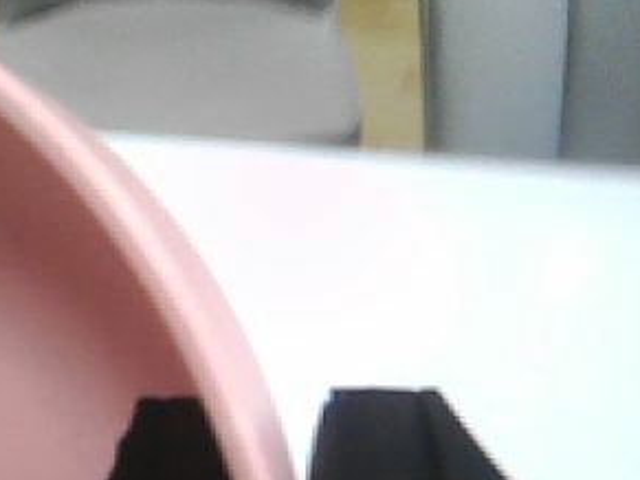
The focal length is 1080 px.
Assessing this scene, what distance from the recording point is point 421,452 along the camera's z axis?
98 mm

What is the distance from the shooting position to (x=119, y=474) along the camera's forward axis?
0.310 feet

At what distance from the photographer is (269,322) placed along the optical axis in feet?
1.501

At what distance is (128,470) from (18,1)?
137.3 cm

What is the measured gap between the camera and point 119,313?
12.4 cm

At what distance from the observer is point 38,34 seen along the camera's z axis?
4.484 feet

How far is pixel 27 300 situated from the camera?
130 mm

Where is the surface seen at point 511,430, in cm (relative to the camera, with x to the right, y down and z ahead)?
(7.0, 7.0, 40.8)

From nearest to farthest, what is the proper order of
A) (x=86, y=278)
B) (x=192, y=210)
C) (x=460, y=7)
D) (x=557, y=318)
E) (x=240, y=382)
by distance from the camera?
(x=240, y=382) < (x=86, y=278) < (x=557, y=318) < (x=192, y=210) < (x=460, y=7)

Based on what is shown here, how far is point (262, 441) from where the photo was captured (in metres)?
0.086

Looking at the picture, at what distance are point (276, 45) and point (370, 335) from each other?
935 millimetres

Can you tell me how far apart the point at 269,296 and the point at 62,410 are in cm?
33.8

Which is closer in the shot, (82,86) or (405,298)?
(405,298)

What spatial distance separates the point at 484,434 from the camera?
0.406 meters

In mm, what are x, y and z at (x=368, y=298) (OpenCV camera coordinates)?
(21, 25, 469)

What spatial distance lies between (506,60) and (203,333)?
865 mm

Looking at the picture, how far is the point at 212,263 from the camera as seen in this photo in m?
0.488

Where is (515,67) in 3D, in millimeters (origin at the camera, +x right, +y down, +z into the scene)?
(166, -147, 925)

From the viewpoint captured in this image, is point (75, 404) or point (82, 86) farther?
point (82, 86)

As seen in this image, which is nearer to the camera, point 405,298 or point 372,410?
point 372,410

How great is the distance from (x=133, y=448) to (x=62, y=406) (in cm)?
3.8

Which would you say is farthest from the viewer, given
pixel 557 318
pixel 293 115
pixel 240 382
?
pixel 293 115

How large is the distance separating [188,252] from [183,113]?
1.128m
